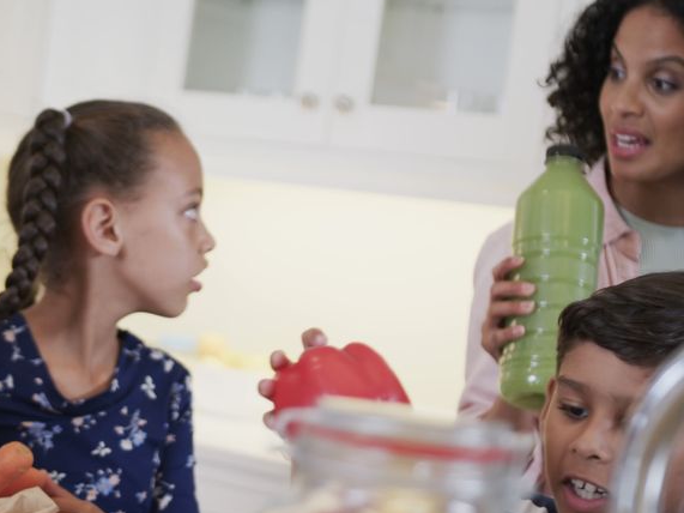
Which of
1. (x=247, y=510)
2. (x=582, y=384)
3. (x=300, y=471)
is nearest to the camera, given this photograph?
(x=300, y=471)

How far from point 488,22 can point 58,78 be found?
0.90 m

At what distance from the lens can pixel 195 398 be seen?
2827mm

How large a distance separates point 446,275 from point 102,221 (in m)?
1.53

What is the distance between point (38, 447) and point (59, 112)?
408 millimetres

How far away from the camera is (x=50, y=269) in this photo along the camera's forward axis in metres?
1.55

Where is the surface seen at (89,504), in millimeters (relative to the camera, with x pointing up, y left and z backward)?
(-219, 223, -1188)

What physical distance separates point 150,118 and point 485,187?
1.09 metres

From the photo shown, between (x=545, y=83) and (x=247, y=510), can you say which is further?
(x=247, y=510)

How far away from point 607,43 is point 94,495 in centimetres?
95

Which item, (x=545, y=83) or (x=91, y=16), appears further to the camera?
(x=91, y=16)

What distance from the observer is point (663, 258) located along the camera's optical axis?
1712mm

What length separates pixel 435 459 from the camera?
1.68 ft

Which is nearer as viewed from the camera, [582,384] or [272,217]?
[582,384]

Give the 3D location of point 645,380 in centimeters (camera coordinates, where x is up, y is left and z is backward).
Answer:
(-10, -25, -116)

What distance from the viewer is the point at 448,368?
2.97 m

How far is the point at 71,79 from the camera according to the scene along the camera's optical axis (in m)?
2.82

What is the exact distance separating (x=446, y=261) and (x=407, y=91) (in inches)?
18.0

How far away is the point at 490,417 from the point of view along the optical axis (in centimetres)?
157

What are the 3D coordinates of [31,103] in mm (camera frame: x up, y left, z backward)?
(320, 649, -2800)

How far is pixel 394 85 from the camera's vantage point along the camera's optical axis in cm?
269

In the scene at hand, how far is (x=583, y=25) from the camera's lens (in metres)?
1.92

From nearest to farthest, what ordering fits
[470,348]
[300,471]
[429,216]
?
[300,471], [470,348], [429,216]
